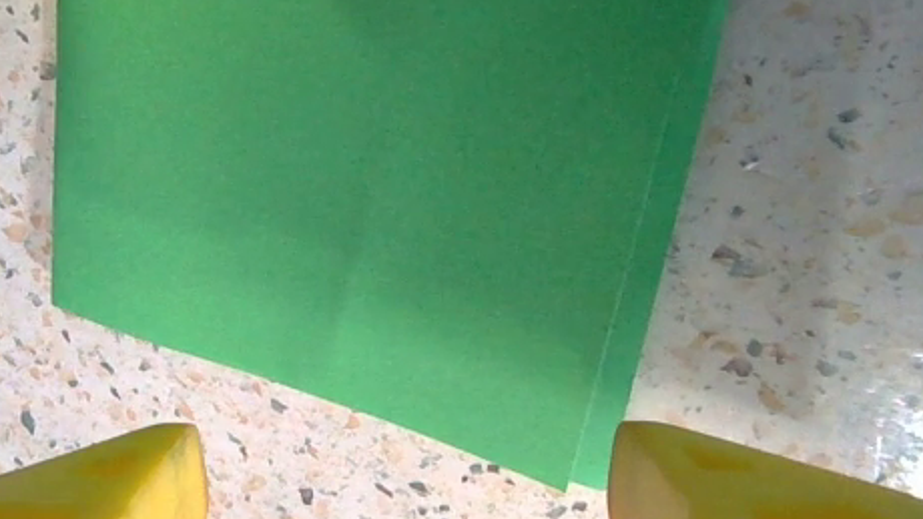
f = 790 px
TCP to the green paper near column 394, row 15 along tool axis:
4 centimetres.
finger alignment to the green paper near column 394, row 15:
0 centimetres to the left / 4 centimetres up.
